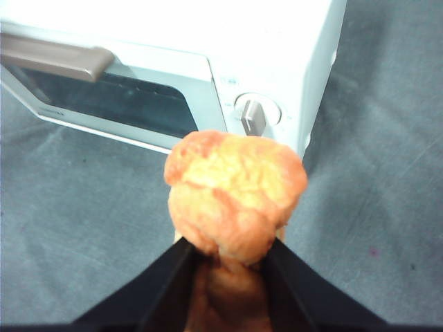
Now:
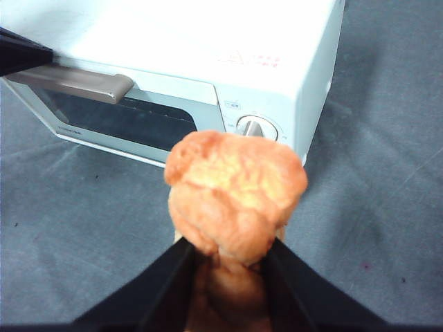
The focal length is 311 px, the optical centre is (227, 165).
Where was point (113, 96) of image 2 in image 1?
[91, 72]
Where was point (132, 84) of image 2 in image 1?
[112, 57]
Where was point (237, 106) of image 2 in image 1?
[234, 82]
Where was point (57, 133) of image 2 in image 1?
[38, 114]
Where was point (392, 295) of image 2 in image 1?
[401, 283]
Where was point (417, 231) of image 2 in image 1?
[427, 214]
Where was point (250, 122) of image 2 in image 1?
[249, 101]
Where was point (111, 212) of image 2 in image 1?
[101, 199]
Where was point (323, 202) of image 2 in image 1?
[327, 184]
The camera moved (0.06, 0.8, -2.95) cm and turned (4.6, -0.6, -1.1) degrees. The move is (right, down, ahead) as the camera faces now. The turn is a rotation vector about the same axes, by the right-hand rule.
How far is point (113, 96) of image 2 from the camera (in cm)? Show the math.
In image 1: (91, 72)
Lens distortion: small
Without the rotation = (91, 72) rotated by (-4.6, 0.6, 1.1) degrees = (99, 96)
Shift in x = 99 - 113 = -14 px
Pixels from centre = 99 - 227 = -128 px
Depth = (focal length * move right - pixels from centre * move ahead) / shift = (311 * 0.06 - (-128) * (-2.95)) / (-14) = (18.66 - 377.6) / (-14) = -358.94 / (-14) = 25.6 cm
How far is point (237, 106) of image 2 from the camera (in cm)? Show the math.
In image 1: (234, 82)
Lens distortion: small
Without the rotation = (234, 82) rotated by (-4.6, 0.6, 1.1) degrees = (238, 108)
Shift in y = 108 - 106 = 2 px, too small to triangulate
Estimated depth ~ 25.0 cm
